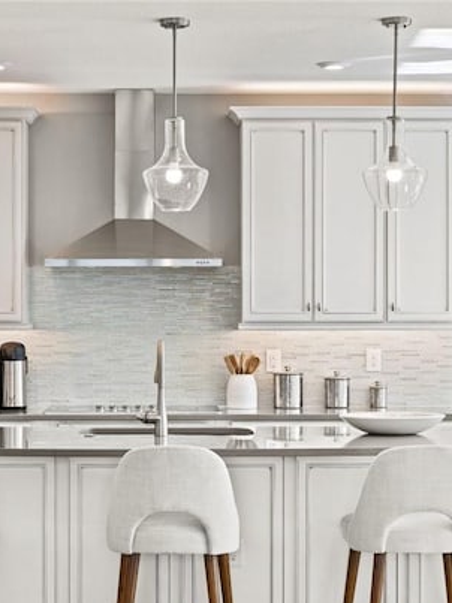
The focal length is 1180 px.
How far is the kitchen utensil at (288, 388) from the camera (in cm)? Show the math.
Edge pixels: (288, 366), (288, 410)
Actual span: about 24.5 cm
Apparent span = 410 - 366 = 44 px
Distance from the camera = focal length * actual span / apparent span = 1180 * 24.5 / 44 = 657.0 cm
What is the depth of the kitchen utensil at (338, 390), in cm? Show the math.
Edge pixels: (337, 371), (337, 410)
Actual span: about 21.6 cm
Apparent span = 410 - 371 = 39 px
Distance from the camera = focal length * actual span / apparent span = 1180 * 21.6 / 39 = 653.5 cm
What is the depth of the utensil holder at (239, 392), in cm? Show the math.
Edge pixels: (241, 374), (241, 410)
Actual span: about 19.9 cm
Apparent span = 410 - 374 = 36 px
Distance from the camera = focal length * actual span / apparent span = 1180 * 19.9 / 36 = 652.3 cm
